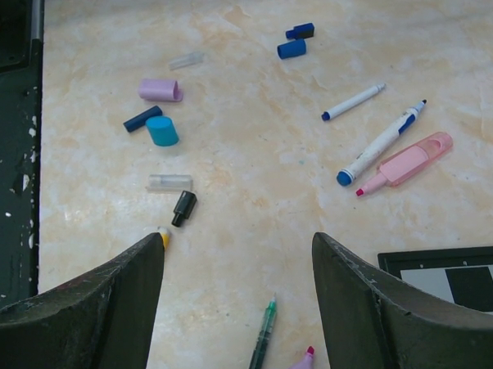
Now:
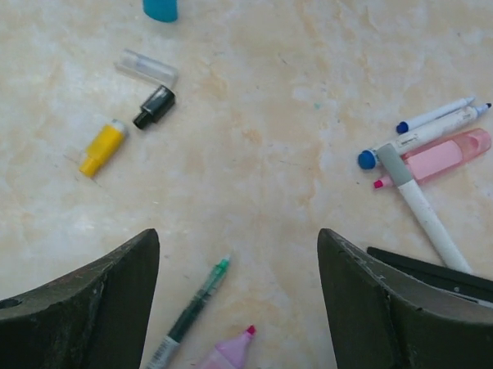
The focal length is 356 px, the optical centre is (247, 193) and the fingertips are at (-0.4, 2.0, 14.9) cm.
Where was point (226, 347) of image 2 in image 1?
out of view
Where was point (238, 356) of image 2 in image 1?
out of view
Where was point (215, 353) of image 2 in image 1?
out of view
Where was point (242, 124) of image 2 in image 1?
[250, 196]
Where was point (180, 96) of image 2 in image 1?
[199, 193]
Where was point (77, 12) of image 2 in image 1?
[110, 162]
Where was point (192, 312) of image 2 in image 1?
[261, 351]
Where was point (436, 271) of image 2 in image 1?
[443, 254]
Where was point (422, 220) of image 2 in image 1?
[417, 218]
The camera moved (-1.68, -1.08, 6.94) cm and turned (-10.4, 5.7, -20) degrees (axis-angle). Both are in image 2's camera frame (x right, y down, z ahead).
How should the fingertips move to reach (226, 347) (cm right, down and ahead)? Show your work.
In image 1: out of view, so can't triangulate
Depth ≈ 21.2 cm
Right of the camera = (x − centre x) × depth ÷ focal length = (226 − 247) × 21.2 ÷ 356 = -1.3 cm
Down from the camera = (y − centre y) × depth ÷ focal length = (347 − 193) × 21.2 ÷ 356 = 9.2 cm
Offset = (right, down, depth) − fingertips = (-1.3, 9.2, 21.2) − (-0.4, 2.0, 14.9) = (-0.9, 7.2, 6.3) cm
If I closed now, would that point be between the fingertips? no
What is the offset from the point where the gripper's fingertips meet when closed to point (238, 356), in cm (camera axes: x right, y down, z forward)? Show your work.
In image 1: out of view, so can't triangulate
Depth ≈ 21.1 cm
Right of the camera = (x − centre x) × depth ÷ focal length = (238 − 247) × 21.1 ÷ 356 = -0.5 cm
Down from the camera = (y − centre y) × depth ÷ focal length = (356 − 193) × 21.1 ÷ 356 = 9.7 cm
Offset = (right, down, depth) − fingertips = (-0.5, 9.7, 21.1) − (-0.4, 2.0, 14.9) = (-0.1, 7.7, 6.2) cm
If I closed now, would that point be between the fingertips? no
